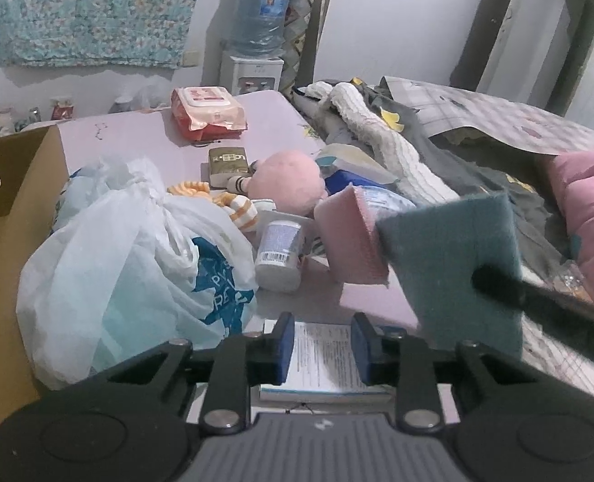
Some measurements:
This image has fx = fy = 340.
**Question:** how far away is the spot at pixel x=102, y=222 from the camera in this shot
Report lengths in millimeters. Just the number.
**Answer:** 190

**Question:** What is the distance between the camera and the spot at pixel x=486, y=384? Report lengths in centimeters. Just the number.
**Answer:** 6.6

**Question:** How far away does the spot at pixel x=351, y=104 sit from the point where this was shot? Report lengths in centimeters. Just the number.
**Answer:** 56.0

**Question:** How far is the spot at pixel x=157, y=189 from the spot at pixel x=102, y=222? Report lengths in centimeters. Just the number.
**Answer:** 5.9

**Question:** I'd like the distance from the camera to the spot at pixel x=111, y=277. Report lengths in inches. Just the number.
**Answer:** 7.0

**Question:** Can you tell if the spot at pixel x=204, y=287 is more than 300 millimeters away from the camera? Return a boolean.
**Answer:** False

